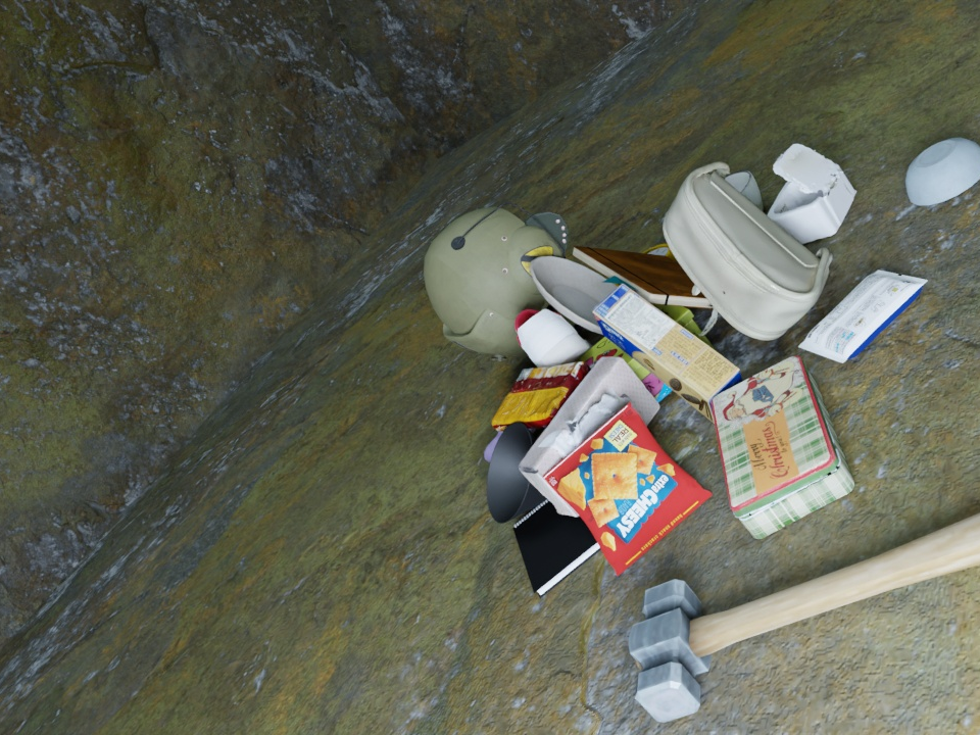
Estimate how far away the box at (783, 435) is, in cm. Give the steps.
Edges: (740, 382), (808, 514)
True span ~ 15.1 cm
Apparent span = sqrt((808 - 740)**2 + (514 - 382)**2) = 148 px
Focal length ~ 940 px
Distance from the camera = focal length * true span / apparent span = 940 * 15.1 / 148 = 95.9 cm
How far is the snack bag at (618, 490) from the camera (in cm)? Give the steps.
Edges: (585, 441), (665, 536)
True span ~ 13.5 cm
Apparent span = sqrt((665 - 585)**2 + (536 - 441)**2) = 124 px
Distance from the camera = focal length * true span / apparent span = 940 * 13.5 / 124 = 102.3 cm
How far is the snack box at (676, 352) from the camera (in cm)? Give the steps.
Edges: (604, 299), (721, 391)
True span ~ 17.8 cm
Apparent span = sqrt((721 - 604)**2 + (391 - 299)**2) = 149 px
Distance from the camera = focal length * true span / apparent span = 940 * 17.8 / 149 = 112.3 cm
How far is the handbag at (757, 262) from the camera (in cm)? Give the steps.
Edges: (675, 195), (810, 309)
True span ~ 22.0 cm
Apparent span = sqrt((810 - 675)**2 + (309 - 195)**2) = 177 px
Distance from the camera = focal length * true span / apparent span = 940 * 22.0 / 177 = 116.8 cm
